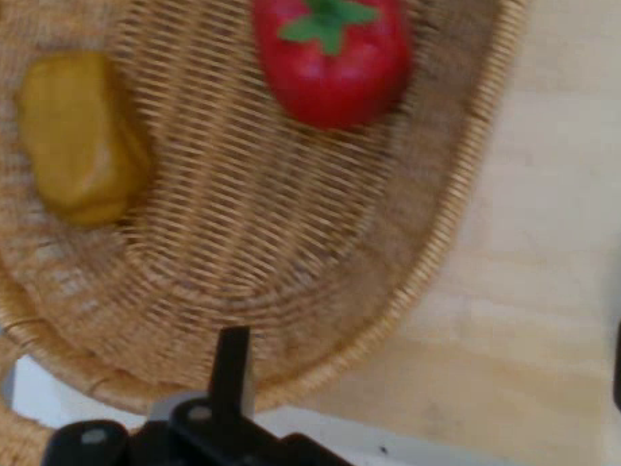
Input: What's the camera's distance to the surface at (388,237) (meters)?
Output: around 0.381 meters
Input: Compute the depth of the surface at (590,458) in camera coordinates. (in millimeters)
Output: around 371 millimeters
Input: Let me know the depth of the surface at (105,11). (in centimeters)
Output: around 43.4 centimeters
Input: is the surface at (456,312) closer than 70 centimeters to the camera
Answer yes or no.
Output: yes
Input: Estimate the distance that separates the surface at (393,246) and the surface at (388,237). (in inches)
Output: around 0.3 inches
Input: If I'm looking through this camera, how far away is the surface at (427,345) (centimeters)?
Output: around 39.6 centimeters
